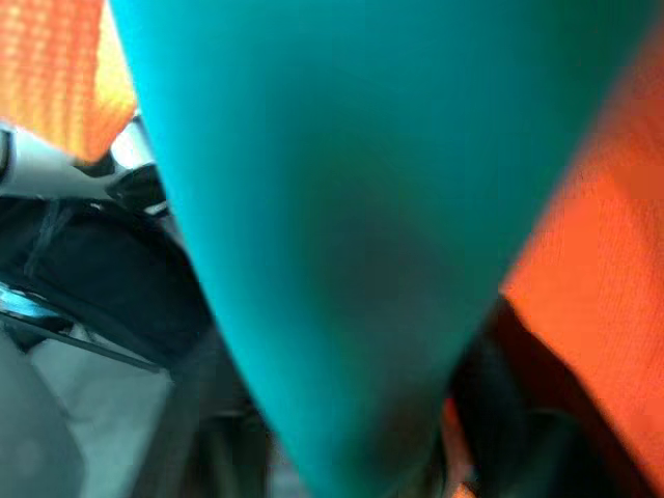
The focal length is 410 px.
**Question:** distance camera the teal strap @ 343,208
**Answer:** 0.049 m.

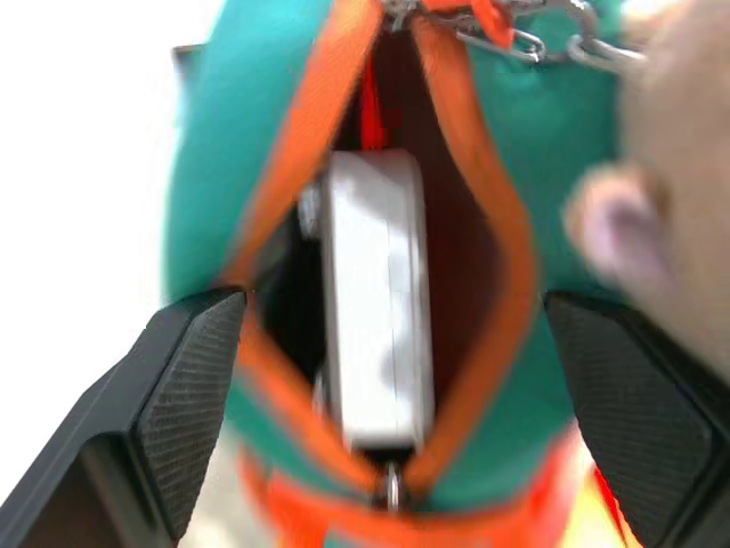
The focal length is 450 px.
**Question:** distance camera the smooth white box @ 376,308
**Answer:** 0.110 m.

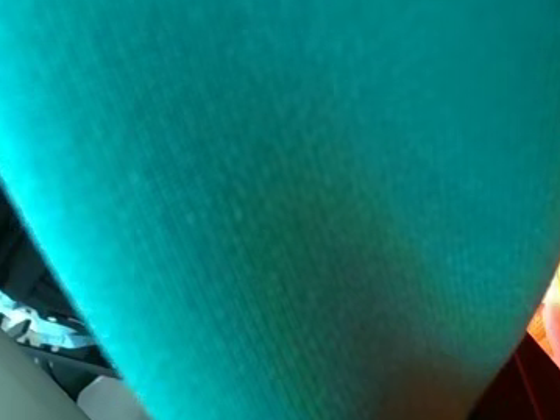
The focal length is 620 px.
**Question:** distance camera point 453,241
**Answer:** 0.055 m.

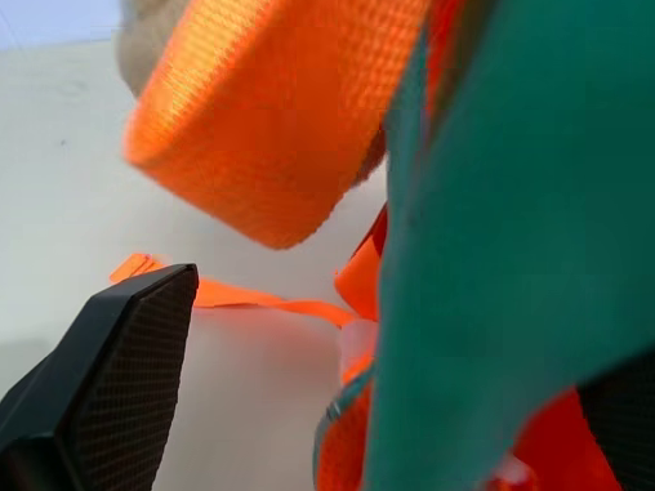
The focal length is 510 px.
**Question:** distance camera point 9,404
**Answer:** 0.060 m.

